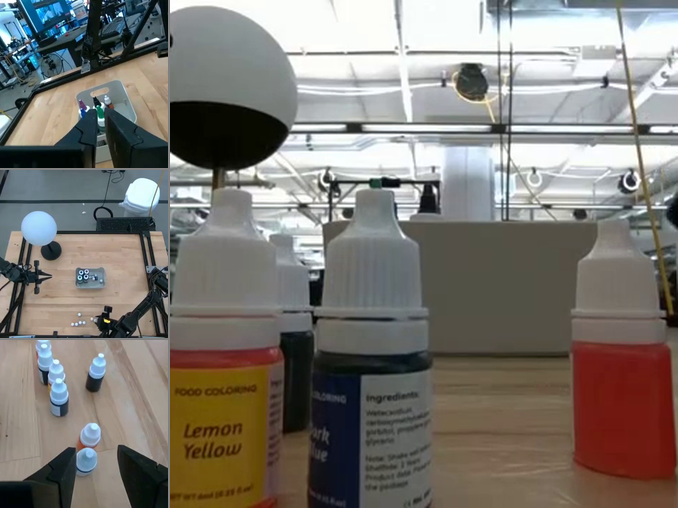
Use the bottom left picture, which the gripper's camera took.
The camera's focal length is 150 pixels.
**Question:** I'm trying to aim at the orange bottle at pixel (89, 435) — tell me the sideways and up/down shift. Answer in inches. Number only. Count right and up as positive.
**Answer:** [-0.2, 0.2]

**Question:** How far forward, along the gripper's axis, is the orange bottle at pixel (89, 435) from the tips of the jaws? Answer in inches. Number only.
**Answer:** 0.6

